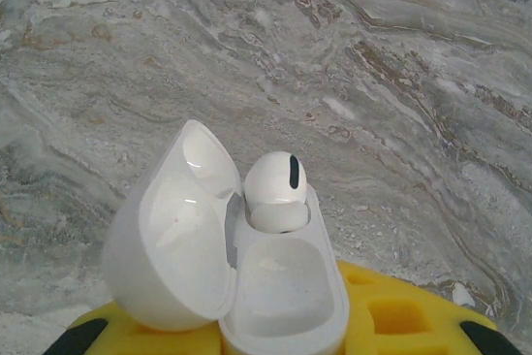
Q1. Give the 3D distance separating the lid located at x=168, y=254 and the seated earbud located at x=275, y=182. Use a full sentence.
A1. The straight-line distance between the lid located at x=168, y=254 and the seated earbud located at x=275, y=182 is 0.031 meters.

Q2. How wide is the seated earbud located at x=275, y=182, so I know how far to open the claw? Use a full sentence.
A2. A grasp on the seated earbud located at x=275, y=182 requires a jaw opening of about 0.013 meters.

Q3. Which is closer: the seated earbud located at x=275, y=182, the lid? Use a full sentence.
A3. When the seated earbud located at x=275, y=182 and the lid are compared by distance to the camera, the closer is the lid.

